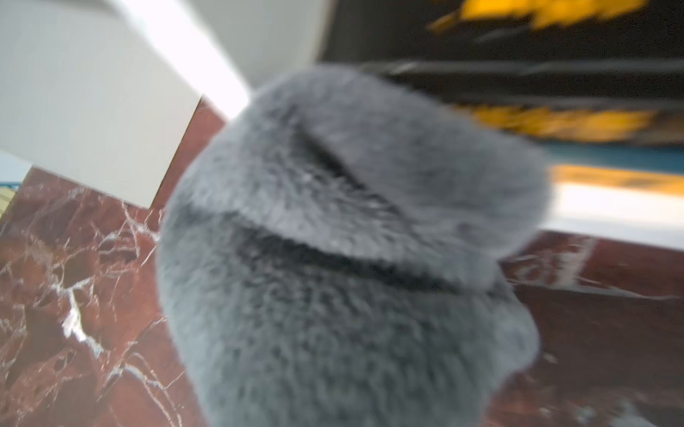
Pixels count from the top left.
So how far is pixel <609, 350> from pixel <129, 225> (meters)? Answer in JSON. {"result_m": 0.402}
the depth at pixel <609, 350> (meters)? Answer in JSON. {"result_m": 0.142}
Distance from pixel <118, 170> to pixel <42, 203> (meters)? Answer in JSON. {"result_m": 0.189}
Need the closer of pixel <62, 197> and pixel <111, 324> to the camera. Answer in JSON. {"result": "pixel <111, 324>"}
